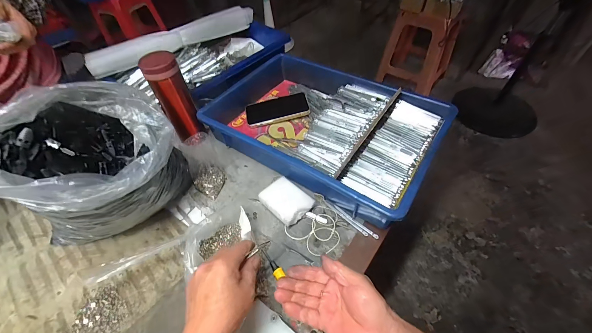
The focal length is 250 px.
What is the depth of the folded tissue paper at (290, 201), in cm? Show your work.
Edge pixels: (269, 185), (302, 216)
Physical span: about 8.0 cm
Span in pixels = sqrt((302 - 269)^2 + (216 - 185)^2) = 45 px
Distance from the camera = focal length * physical span / span in pixels = 250 * 8.0 / 45 = 44.4 cm
